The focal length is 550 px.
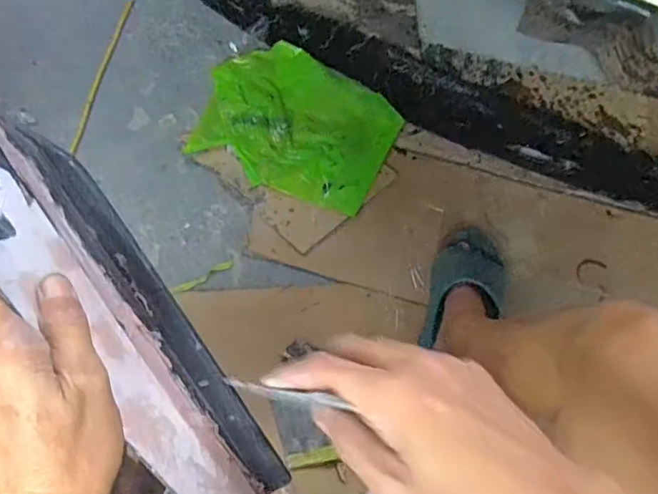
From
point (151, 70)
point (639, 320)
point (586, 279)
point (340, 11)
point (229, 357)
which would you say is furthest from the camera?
point (340, 11)

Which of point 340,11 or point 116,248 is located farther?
point 340,11

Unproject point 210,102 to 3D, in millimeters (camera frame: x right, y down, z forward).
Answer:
(-231, -283, 1054)

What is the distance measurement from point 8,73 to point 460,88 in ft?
2.95

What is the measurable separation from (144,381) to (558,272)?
0.83 m

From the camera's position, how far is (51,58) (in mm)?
1067

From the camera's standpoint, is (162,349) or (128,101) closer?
(162,349)

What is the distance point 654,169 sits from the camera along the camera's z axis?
44.04 inches

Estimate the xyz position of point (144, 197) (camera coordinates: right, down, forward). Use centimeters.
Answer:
(-32.1, -8.5, 92.9)

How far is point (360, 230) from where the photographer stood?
37.48 inches

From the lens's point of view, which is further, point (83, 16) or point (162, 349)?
point (83, 16)

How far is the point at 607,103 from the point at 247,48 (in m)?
0.76

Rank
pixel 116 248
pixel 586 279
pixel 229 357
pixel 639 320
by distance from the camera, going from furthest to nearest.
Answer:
pixel 586 279 > pixel 229 357 > pixel 639 320 > pixel 116 248

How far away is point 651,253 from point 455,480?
3.077 ft

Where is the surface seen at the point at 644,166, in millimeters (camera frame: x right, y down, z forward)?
(619, -159, 1127)

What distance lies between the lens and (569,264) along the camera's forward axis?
38.35 inches

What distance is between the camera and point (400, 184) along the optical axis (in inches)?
40.22

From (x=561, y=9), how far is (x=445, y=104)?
0.43 meters

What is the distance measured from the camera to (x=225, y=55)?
3.668 ft

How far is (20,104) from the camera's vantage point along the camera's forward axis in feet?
3.27

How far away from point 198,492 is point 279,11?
1088mm

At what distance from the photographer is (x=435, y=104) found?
45.05 inches

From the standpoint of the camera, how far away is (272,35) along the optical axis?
1.16m
